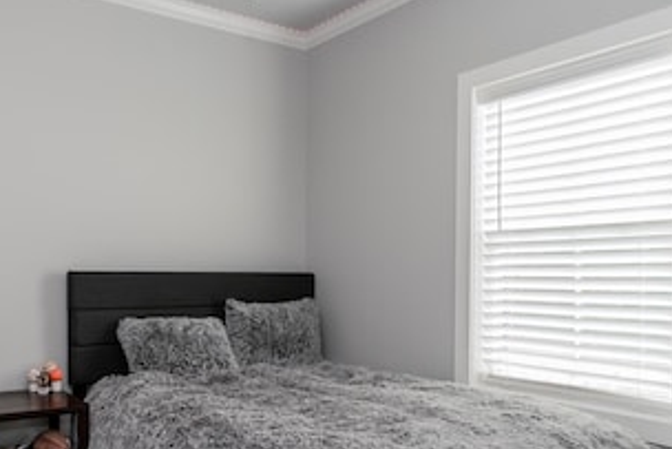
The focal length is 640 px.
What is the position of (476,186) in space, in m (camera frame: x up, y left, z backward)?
(0.17, -0.67, -3.40)

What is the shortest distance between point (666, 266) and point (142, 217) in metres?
2.49

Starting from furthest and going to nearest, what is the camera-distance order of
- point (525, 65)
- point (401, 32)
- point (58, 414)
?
point (401, 32) → point (525, 65) → point (58, 414)

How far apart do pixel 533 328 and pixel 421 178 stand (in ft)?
3.27

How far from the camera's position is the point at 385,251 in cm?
380

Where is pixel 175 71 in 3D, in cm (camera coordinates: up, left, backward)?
(89, 96, -377)

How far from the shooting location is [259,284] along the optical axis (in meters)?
3.89

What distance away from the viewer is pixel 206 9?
12.7 ft

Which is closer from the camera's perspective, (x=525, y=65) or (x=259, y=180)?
(x=525, y=65)

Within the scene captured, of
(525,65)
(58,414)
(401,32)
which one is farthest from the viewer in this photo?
(401,32)

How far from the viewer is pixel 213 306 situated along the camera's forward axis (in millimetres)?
3639

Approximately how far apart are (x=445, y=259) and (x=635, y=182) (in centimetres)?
95

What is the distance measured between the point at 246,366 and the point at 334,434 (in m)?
1.41

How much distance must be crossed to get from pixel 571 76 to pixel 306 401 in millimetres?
1826

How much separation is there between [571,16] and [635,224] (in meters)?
0.95

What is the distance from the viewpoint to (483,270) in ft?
11.0

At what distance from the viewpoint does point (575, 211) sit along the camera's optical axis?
3.04 metres

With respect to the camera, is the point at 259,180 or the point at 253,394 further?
the point at 259,180

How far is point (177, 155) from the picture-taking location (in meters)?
3.74

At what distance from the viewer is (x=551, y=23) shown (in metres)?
3.15

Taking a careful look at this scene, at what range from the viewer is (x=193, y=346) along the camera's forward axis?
10.4 feet

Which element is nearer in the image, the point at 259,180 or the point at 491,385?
the point at 491,385

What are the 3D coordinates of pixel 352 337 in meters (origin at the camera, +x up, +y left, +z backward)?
(-0.70, -0.08, -3.95)
